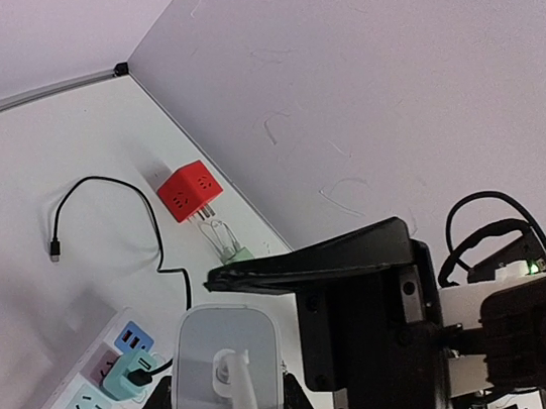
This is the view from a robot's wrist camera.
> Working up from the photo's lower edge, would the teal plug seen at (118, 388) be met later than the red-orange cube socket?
no
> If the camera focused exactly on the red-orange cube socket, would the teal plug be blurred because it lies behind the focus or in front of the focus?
in front of the focus
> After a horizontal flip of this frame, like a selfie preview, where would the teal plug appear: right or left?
right
